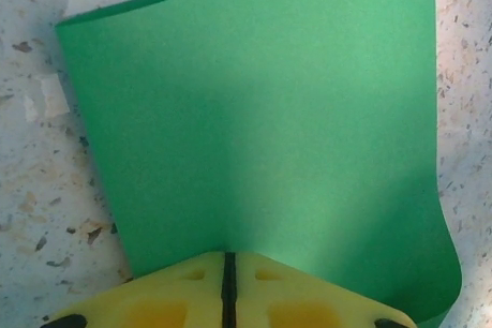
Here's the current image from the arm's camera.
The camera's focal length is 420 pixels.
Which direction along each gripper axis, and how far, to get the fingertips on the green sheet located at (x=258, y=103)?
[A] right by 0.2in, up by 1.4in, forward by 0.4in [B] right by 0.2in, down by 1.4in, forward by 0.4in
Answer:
A
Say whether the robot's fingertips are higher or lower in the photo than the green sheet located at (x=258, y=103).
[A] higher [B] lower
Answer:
B
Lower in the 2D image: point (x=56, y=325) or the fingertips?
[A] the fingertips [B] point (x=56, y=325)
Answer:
B
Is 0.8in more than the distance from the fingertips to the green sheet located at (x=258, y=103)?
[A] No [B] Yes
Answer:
A
